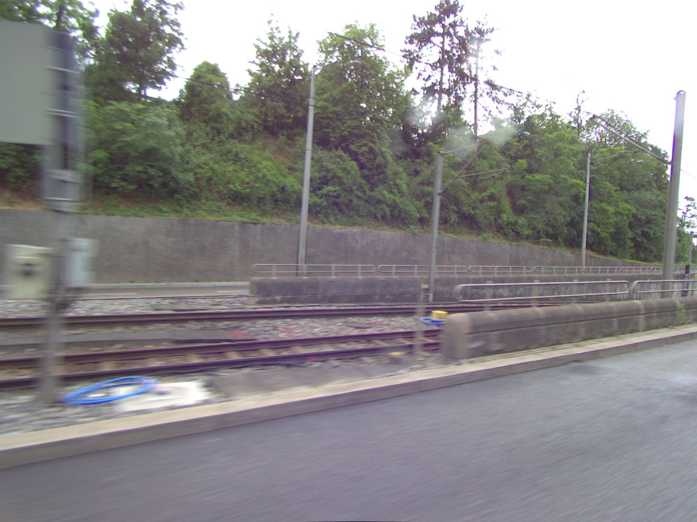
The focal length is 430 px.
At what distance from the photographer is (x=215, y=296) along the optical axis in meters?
13.8

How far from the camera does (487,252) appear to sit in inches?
1291

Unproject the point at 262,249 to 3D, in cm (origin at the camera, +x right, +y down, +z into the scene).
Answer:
(-457, -56, 2289)

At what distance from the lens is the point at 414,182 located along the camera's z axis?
32108 millimetres

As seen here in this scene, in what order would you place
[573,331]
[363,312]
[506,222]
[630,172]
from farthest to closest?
1. [630,172]
2. [506,222]
3. [363,312]
4. [573,331]

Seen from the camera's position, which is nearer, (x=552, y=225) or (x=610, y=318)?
(x=610, y=318)

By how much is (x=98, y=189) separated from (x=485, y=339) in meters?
20.4

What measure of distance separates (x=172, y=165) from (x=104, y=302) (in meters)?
12.5

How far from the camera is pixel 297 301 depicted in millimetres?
14174

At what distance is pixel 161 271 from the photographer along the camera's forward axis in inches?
803

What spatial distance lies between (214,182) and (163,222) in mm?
4325

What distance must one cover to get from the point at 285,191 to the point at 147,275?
929 cm

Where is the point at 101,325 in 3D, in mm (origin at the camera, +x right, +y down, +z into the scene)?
(-4878, 1224, 8617)

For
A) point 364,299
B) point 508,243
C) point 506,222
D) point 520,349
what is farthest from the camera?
point 506,222

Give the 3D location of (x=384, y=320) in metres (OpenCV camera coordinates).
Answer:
(0.93, 1.47, 11.02)

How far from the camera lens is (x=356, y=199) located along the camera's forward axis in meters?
28.6

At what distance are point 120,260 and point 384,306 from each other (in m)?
12.6

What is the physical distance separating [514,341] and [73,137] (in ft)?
21.0

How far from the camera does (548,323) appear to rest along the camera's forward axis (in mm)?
7209

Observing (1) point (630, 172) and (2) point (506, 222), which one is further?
(1) point (630, 172)

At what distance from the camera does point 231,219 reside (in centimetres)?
2209

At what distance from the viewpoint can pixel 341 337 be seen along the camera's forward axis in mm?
9144
